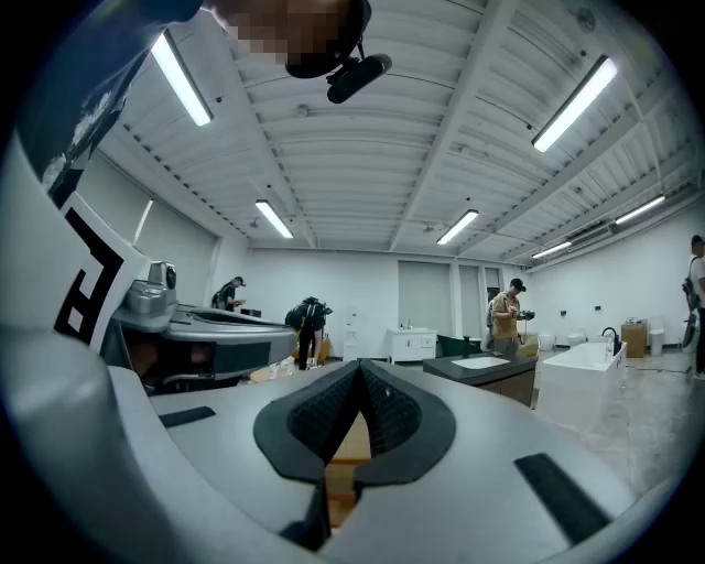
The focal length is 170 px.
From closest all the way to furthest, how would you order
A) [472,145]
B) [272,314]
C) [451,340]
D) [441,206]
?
[472,145], [441,206], [451,340], [272,314]

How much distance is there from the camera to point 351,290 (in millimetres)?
3911

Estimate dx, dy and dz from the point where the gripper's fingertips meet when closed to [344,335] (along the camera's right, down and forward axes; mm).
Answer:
(-360, 1161, 3590)

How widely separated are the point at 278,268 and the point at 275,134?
10.258 ft

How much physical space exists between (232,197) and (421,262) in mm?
4358

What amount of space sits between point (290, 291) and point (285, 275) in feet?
1.347

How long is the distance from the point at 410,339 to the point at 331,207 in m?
2.968

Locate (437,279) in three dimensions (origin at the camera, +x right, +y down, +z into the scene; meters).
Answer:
(2.022, -0.078, 4.137)

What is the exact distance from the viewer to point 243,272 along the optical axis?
3860 millimetres

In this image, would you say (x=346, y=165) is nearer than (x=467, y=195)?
Yes

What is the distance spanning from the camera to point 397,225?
3.161 metres

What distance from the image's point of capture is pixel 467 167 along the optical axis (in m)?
1.609

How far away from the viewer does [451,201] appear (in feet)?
7.436

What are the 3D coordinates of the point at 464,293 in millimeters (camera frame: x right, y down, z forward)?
(2802, 306, 4087)

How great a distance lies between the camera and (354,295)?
3.885 metres

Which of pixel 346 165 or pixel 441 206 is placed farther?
pixel 441 206

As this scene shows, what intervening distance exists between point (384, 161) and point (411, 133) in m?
0.458

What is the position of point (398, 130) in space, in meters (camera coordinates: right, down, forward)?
(0.376, -1.512, 1.303)

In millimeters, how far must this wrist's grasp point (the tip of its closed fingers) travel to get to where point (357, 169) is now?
2285

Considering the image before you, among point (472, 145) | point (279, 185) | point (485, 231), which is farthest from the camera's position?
point (485, 231)

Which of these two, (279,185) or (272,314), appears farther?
(272,314)

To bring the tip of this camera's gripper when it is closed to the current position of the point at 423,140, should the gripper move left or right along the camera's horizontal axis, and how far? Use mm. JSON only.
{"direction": "right", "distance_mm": 667}

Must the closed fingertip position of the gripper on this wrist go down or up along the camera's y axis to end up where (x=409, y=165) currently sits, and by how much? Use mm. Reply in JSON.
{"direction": "up", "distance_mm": 1463}

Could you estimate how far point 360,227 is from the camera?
131.09 inches

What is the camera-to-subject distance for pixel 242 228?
3413mm

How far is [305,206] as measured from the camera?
266.4 centimetres

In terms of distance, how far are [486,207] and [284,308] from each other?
180.39 inches
